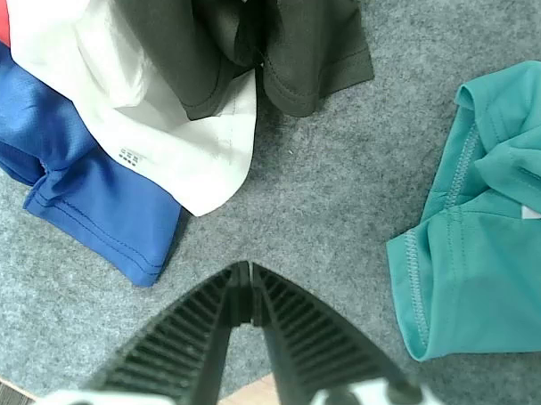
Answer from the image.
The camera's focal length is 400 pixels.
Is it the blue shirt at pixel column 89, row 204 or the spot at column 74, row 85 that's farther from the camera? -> blue shirt at pixel column 89, row 204
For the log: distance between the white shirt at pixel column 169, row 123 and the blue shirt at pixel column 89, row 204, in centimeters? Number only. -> 9.7
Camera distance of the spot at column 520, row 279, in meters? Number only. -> 0.219
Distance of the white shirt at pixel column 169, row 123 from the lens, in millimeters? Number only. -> 208
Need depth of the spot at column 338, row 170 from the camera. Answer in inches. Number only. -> 9.9
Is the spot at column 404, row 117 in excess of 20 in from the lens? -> nope
